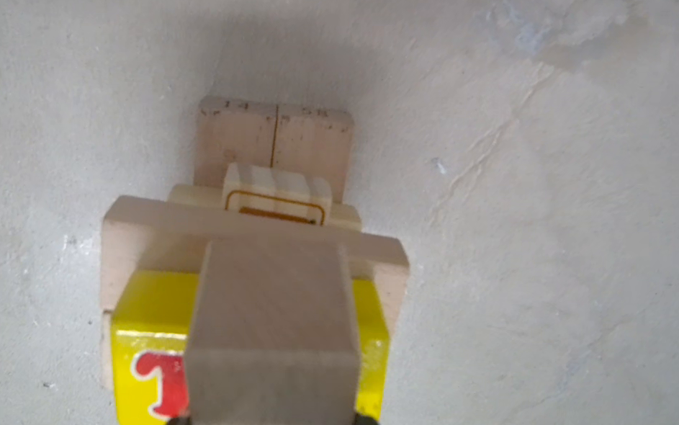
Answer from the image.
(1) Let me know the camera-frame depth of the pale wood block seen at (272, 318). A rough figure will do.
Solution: Approx. 9 cm
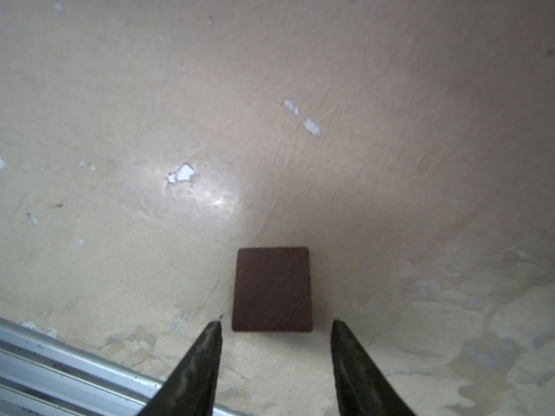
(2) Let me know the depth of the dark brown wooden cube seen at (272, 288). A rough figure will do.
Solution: Approx. 9 cm
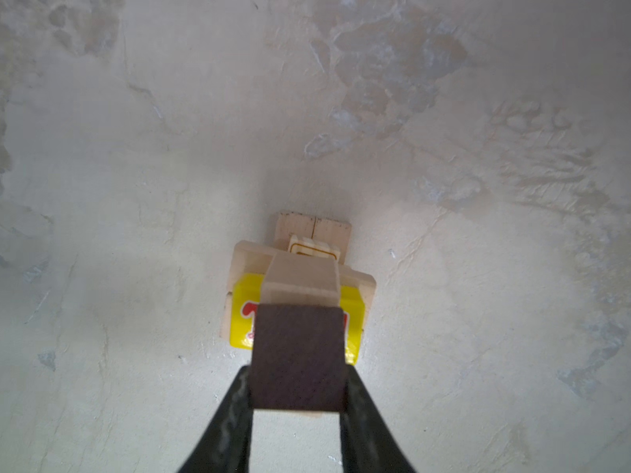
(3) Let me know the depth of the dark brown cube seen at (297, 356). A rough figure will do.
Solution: Approx. 9 cm
